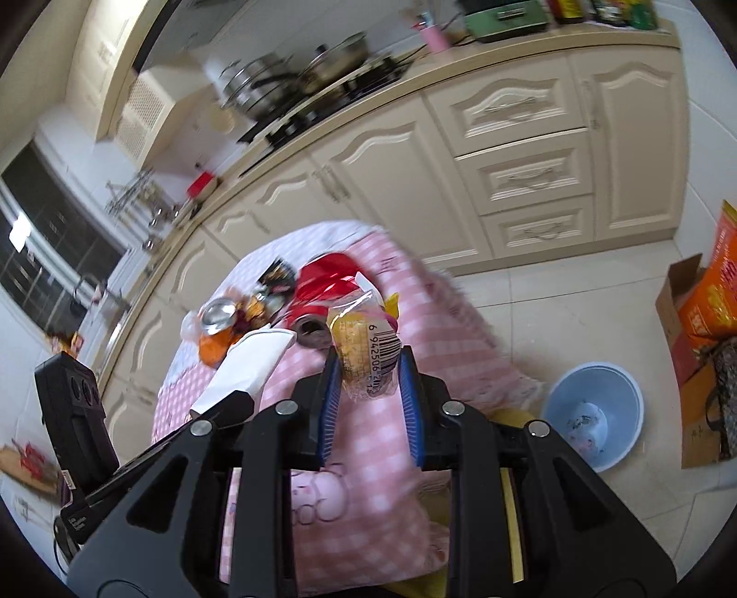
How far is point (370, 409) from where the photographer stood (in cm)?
20.3

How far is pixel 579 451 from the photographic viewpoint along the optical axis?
1.627 feet

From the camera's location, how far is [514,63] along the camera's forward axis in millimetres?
451

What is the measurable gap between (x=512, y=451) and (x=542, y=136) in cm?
79.3

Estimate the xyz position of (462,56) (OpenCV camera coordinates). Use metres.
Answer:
(0.228, -0.564, 0.512)

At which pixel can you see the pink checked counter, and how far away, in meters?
(378, 465), 0.170 meters

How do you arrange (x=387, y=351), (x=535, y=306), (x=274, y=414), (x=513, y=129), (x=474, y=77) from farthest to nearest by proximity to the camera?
1. (x=535, y=306)
2. (x=513, y=129)
3. (x=474, y=77)
4. (x=387, y=351)
5. (x=274, y=414)

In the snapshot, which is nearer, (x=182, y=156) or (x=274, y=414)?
(x=274, y=414)

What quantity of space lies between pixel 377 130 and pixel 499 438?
79.3cm

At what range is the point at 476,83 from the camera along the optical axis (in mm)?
527

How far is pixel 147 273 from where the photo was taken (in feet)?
4.432

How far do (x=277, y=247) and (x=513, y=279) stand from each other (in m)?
0.872

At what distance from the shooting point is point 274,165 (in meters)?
0.877

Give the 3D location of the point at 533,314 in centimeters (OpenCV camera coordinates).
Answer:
(56.3, 10.9, 87.2)

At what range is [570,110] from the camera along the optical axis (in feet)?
1.595

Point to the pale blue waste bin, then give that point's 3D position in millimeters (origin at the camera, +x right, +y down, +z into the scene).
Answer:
[594,414], at (609, 359, 533)

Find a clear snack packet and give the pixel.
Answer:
[365,352]

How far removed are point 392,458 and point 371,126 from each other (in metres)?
0.769

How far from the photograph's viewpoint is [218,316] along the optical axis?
308 mm

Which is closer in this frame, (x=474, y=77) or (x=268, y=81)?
(x=474, y=77)
